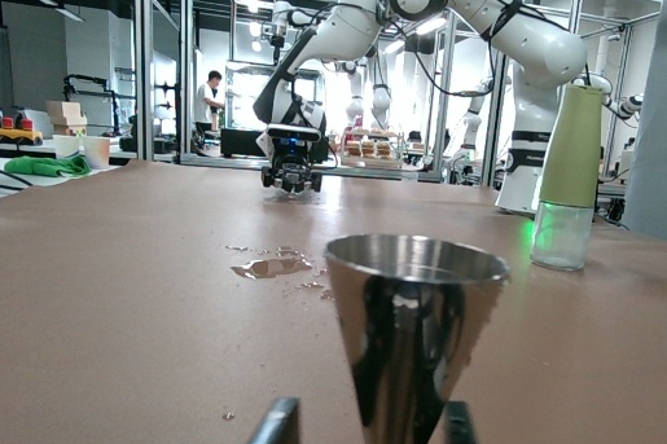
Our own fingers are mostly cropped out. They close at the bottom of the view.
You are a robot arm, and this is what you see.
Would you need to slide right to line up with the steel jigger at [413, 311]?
yes
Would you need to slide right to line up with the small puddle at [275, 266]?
no
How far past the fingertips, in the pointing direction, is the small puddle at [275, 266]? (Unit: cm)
38.8 centimeters
